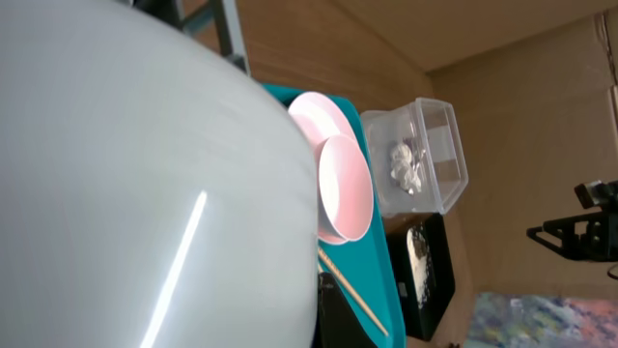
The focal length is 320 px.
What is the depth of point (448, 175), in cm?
73.9
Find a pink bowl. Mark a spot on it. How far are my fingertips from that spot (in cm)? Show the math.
Where the fingertips would meet: pixel (306, 286), depth: about 9.5 cm
Pink bowl: pixel (344, 178), depth: about 40.1 cm
Ahead = object depth - fingertip depth = 40.1 - 9.5 = 30.6 cm
Right of the fingertips: about 4.4 cm
Down from the fingertips: about -3.0 cm
Straight-line distance = sqrt(ahead^2 + right^2 + down^2) = sqrt(30.6^2 + 4.4^2 + (-3.0)^2) = 31.1 cm
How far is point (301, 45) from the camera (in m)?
0.426
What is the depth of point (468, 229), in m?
1.107
